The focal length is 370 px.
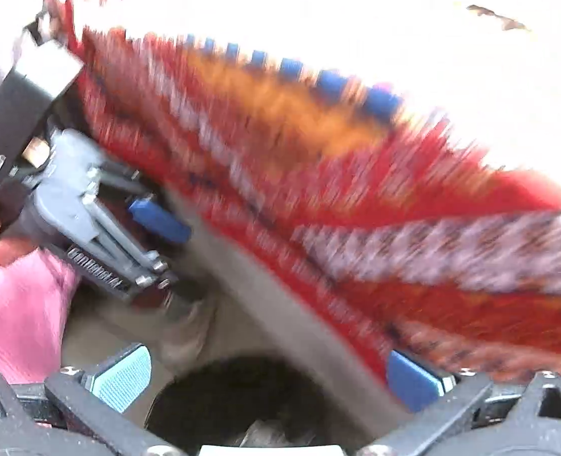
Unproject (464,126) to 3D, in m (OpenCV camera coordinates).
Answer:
(0.069, -0.039, 0.126)

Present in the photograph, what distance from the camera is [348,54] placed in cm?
17.4

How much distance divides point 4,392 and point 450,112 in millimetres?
166

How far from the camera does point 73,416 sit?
61 mm

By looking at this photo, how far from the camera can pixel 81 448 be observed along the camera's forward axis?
0.161ft

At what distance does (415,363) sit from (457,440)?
47mm

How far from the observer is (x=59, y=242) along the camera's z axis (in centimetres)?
18.5

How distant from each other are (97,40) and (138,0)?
8.6cm

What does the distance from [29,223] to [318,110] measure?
6.69 inches

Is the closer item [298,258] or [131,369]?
[131,369]

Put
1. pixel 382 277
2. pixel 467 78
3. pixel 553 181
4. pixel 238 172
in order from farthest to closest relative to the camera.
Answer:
pixel 238 172
pixel 382 277
pixel 467 78
pixel 553 181

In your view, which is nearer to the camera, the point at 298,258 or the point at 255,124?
the point at 255,124

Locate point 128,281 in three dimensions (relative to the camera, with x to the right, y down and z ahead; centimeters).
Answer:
(-8.9, 3.0, 20.6)

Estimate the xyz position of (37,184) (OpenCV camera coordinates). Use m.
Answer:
(-0.142, -0.028, 0.185)

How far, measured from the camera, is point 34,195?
17.6 centimetres

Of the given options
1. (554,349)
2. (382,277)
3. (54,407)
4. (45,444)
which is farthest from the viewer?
(382,277)

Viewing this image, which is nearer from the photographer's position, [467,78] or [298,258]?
[467,78]

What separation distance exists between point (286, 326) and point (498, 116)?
501mm

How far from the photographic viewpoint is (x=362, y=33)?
7.70 inches

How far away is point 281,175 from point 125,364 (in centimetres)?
17.8

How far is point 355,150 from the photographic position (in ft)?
0.58

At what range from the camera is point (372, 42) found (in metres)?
0.18

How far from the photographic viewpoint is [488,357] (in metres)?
0.17
